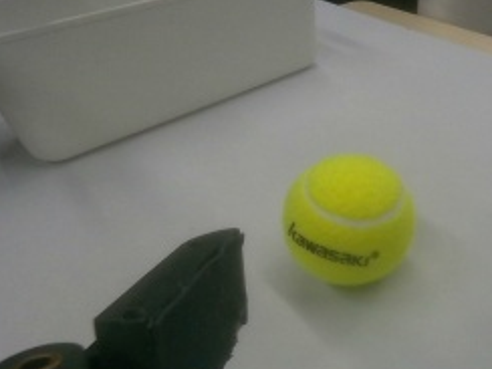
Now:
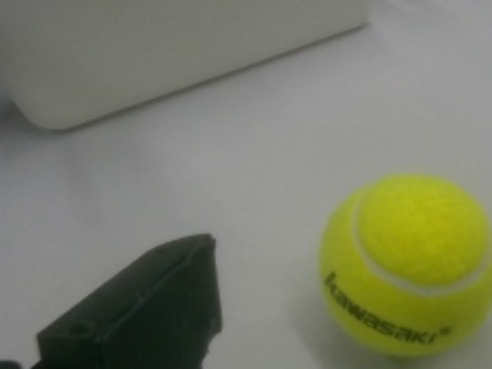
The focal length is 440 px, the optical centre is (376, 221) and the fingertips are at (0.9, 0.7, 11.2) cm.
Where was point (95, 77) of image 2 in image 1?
[91, 114]
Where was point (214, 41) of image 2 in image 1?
[191, 81]
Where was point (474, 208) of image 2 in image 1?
[390, 171]
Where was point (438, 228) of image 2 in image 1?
[363, 182]
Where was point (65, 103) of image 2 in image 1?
[65, 137]
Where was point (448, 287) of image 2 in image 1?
[372, 220]
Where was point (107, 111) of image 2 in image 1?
[100, 144]
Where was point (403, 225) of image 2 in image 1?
[338, 182]
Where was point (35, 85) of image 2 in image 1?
[41, 123]
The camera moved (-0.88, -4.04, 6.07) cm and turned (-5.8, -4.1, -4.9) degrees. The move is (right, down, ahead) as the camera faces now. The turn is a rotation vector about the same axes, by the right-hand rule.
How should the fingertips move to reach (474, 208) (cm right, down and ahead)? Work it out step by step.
Same point in image 1: (390, 171)
Lens distortion: small
With the camera's turn undone = (390, 171) rotated by (5.8, 4.1, 4.9) degrees = (428, 128)
Disparity in y = 128 - 208 = -80 px
Pixels from centre = 128 - 221 = -93 px
Depth = (focal length * move down - pixels from centre * move ahead) / disparity = (440 * (-4.04) - (-93) * 6.07) / (-80) = (-1777.6 - (-564.51)) / (-80) = -1213.09 / (-80) = 15.2 cm
Right of the camera = (x - centre x) * depth / focal length = (474 - 376) * 15.2 / 440 = 3.4 cm
Down from the camera = (y - centre y) * depth / focal length = (208 - 221) * 15.2 / 440 = -0.4 cm
Offset = (right, down, depth) - fingertips = (3.4, -0.4, 15.2) - (0.9, 0.7, 11.2) = (2.5, -1.1, 4.0) cm
Between the fingers? no
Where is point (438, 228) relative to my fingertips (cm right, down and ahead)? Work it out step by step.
Same point in image 1: (363, 182)
Lens distortion: small
With the camera's turn undone = (363, 182) rotated by (5.8, 4.1, 4.9) degrees = (400, 137)
Disparity in y = 137 - 228 = -91 px
Pixels from centre = 137 - 221 = -84 px
Depth = (focal length * move down - pixels from centre * move ahead) / disparity = (440 * (-4.04) - (-84) * 6.07) / (-91) = (-1777.6 - (-509.88)) / (-91) = -1267.72 / (-91) = 13.9 cm
Right of the camera = (x - centre x) * depth / focal length = (438 - 376) * 13.9 / 440 = 2.0 cm
Down from the camera = (y - centre y) * depth / focal length = (228 - 221) * 13.9 / 440 = 0.2 cm
Offset = (right, down, depth) - fingertips = (2.0, 0.2, 13.9) - (0.9, 0.7, 11.2) = (1.1, -0.5, 2.7) cm
Between the fingers? no
